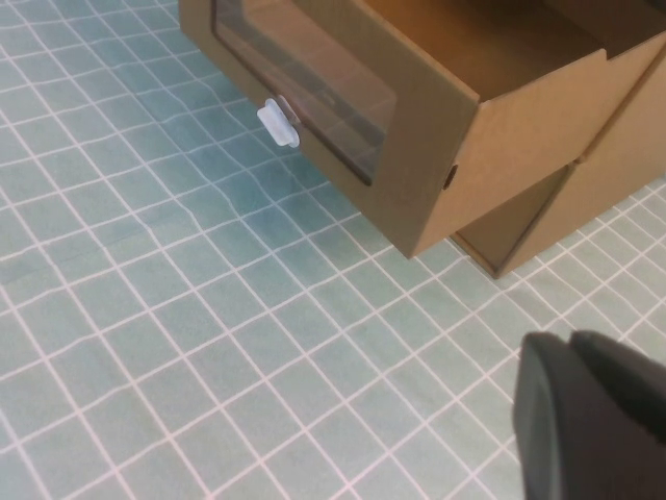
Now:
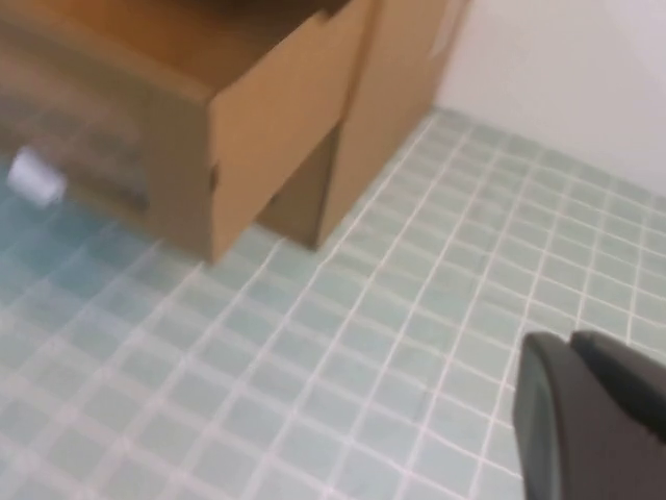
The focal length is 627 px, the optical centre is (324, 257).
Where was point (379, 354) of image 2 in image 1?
hidden
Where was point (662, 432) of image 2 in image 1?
on the gripper
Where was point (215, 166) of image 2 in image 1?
[456, 166]
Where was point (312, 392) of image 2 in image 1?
[448, 416]
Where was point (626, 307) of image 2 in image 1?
out of view
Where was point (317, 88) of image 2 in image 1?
[576, 120]
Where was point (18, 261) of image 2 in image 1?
[225, 194]
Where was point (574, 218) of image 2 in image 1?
out of view
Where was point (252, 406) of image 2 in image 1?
[386, 405]
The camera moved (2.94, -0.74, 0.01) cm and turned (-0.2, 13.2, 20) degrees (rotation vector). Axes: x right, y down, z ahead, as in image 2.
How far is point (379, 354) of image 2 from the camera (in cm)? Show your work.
Same point in image 1: hidden, so can't triangulate
Depth ≈ 54.0 cm
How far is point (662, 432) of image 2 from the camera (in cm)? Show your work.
Same point in image 1: it moves with the camera, so can't triangulate
Depth ≈ 8.3 cm
